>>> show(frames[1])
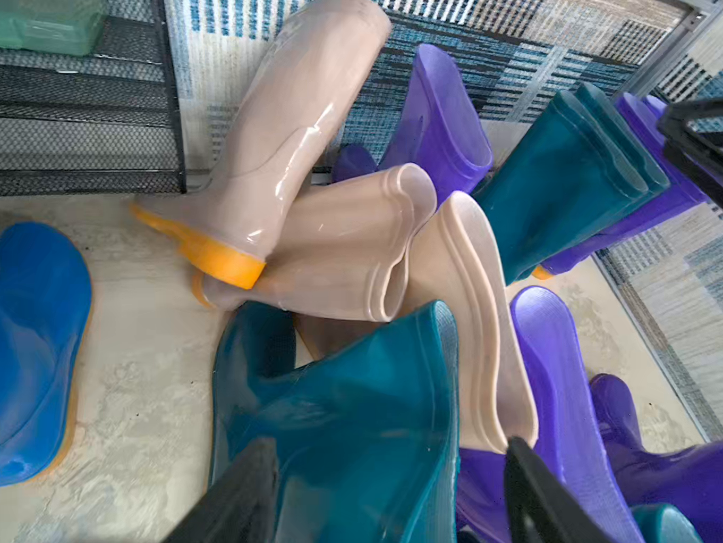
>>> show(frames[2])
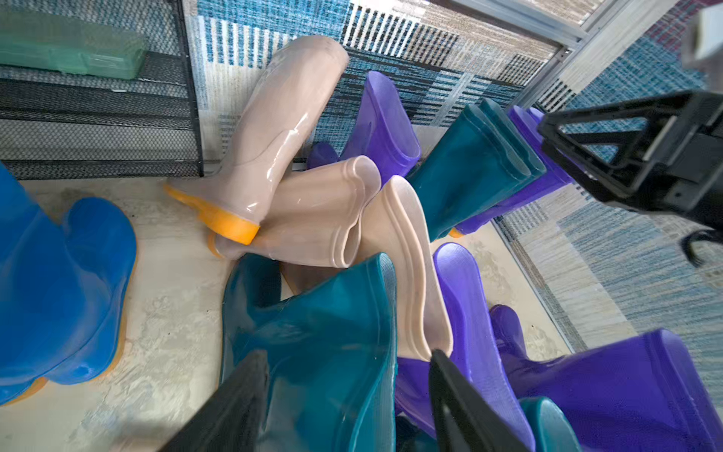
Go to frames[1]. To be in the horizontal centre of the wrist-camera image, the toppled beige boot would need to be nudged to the right.
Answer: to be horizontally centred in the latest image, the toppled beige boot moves right.
